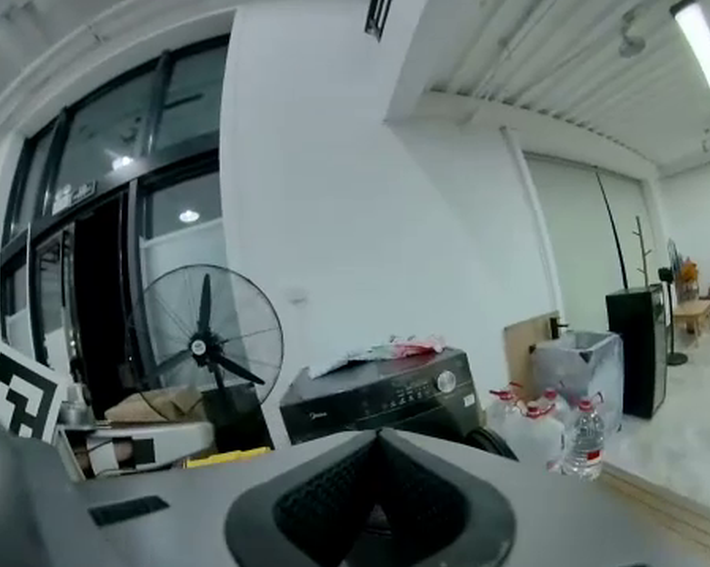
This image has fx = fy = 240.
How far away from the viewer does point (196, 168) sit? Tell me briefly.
It's 1.72 m away.
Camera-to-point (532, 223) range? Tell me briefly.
Depth: 1.64 m.
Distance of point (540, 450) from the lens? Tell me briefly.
Its depth is about 0.71 m.
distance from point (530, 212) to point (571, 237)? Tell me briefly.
~0.68 m
